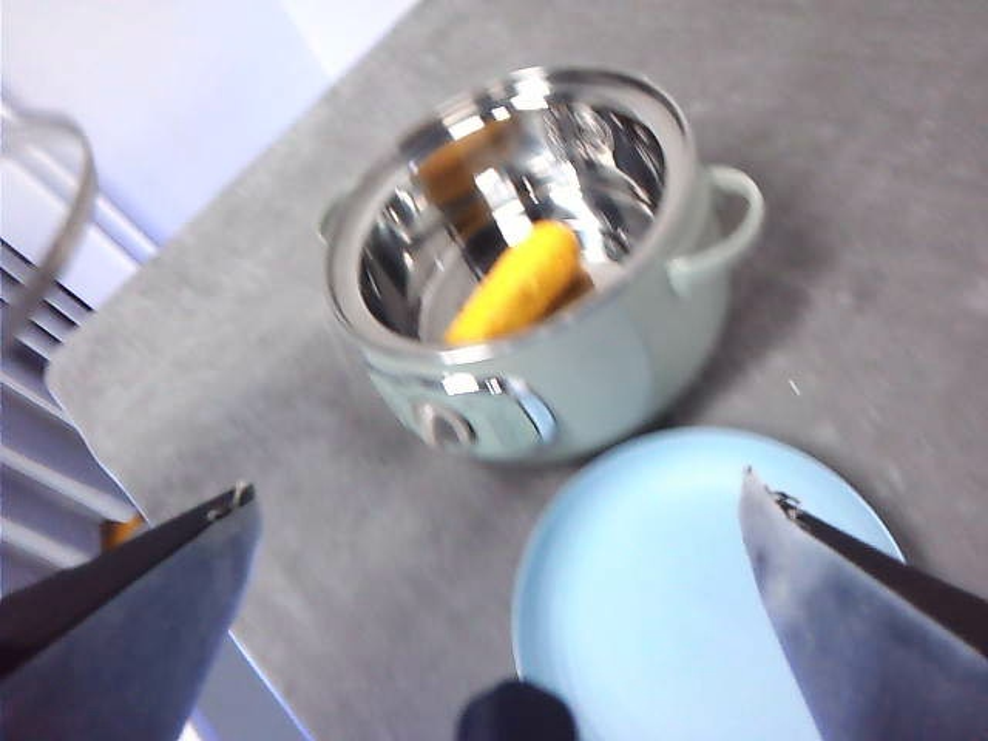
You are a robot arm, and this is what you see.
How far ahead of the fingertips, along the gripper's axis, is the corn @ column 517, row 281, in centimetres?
Roughly 32 cm
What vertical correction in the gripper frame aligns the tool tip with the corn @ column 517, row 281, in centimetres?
4 cm down
